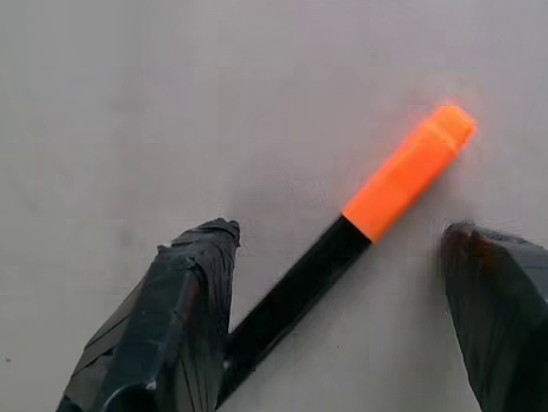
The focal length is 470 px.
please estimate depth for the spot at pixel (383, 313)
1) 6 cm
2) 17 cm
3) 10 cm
3) 10 cm
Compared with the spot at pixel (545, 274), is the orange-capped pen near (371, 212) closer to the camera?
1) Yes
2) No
2) No
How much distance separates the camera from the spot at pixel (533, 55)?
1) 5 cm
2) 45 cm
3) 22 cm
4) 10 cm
4) 10 cm
